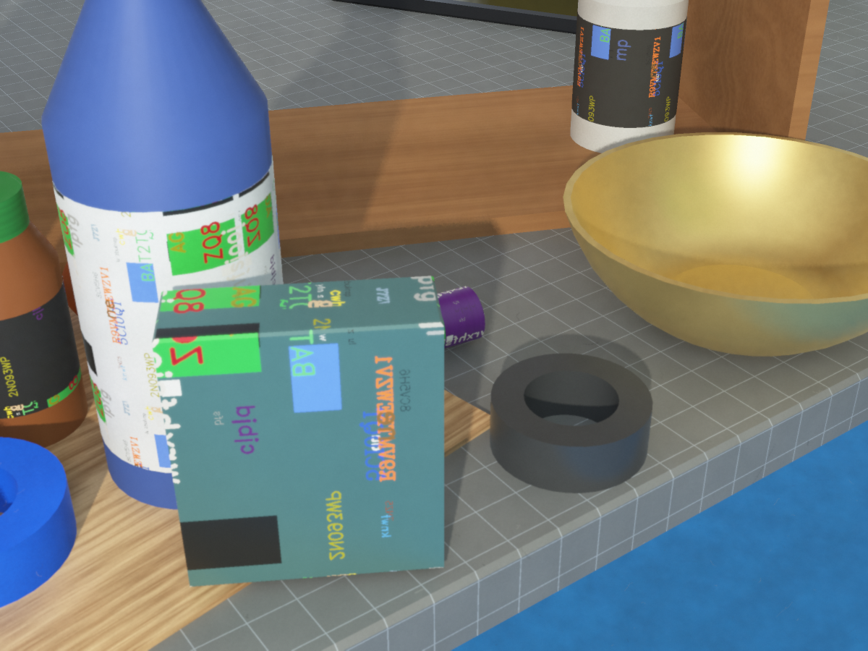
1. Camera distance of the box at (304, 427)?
12.4 in.
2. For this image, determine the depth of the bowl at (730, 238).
20.1 in.
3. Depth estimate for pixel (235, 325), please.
11.9 in.
